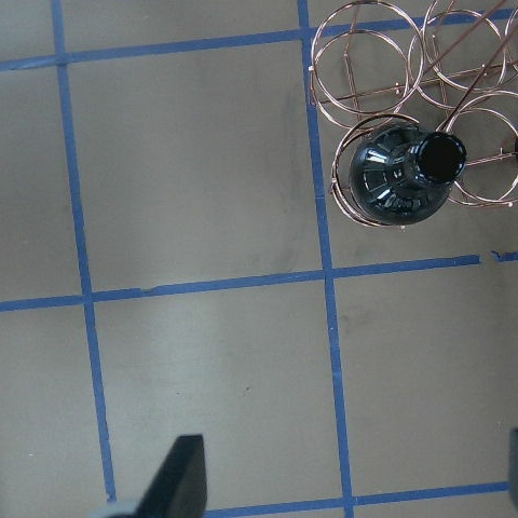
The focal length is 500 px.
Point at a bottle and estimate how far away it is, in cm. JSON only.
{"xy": [406, 167], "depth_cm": 27.0}
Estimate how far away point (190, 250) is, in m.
0.505
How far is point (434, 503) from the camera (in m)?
0.522
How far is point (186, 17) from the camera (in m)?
0.491
